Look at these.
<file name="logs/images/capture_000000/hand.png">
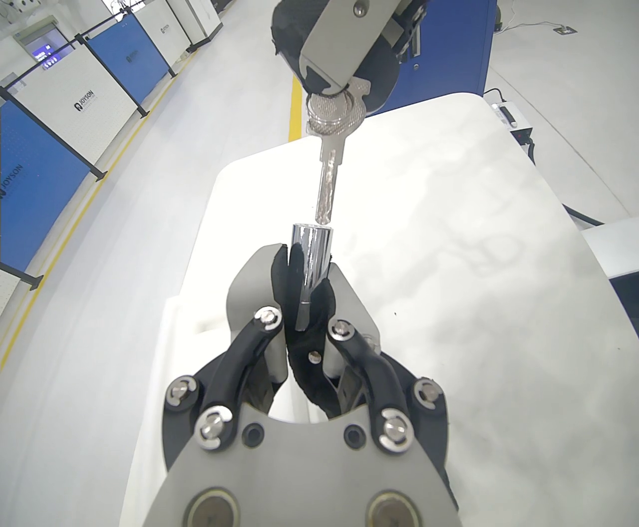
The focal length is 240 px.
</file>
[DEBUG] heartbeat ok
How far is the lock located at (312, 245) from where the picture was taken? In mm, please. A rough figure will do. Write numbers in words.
one hundred six millimetres
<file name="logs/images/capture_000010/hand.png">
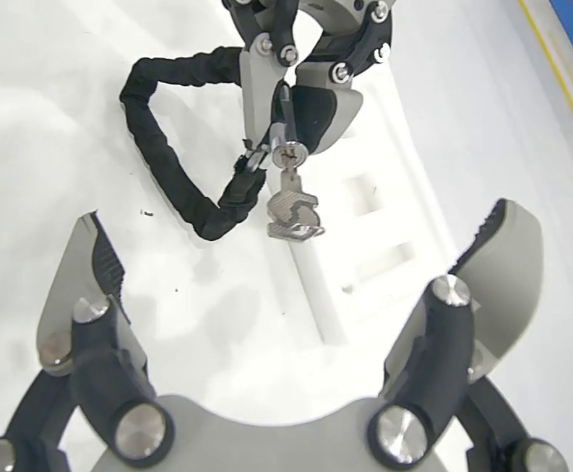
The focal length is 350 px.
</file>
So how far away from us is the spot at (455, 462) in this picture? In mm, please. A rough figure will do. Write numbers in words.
four hundred twelve millimetres
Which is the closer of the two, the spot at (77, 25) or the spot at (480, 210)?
the spot at (77, 25)
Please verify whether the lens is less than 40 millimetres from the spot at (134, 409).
no
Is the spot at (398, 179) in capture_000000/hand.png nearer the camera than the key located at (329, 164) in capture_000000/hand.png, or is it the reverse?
the key located at (329, 164) in capture_000000/hand.png
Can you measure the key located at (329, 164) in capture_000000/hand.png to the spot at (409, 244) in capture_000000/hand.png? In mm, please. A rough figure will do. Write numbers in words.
two hundred sixty-seven millimetres
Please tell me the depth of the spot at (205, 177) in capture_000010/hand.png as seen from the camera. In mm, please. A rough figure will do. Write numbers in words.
three hundred sixty-one millimetres
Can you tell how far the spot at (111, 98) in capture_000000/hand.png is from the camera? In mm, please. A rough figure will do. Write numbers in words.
two thousand nine hundred sixty-nine millimetres
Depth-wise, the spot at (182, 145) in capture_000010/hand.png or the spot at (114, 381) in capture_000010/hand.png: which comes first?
the spot at (114, 381) in capture_000010/hand.png
